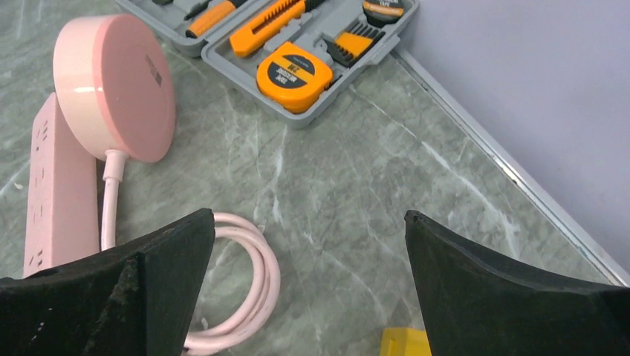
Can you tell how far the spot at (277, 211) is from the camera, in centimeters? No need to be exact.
25 centimeters, roughly.

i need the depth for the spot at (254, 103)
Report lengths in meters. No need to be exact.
It's 0.29 meters away.

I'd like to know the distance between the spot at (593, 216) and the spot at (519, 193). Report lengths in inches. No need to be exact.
That's roughly 3 inches.

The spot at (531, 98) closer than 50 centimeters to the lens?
Yes

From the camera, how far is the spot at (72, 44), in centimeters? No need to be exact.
That's 18 centimeters.

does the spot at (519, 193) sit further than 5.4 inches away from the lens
Yes

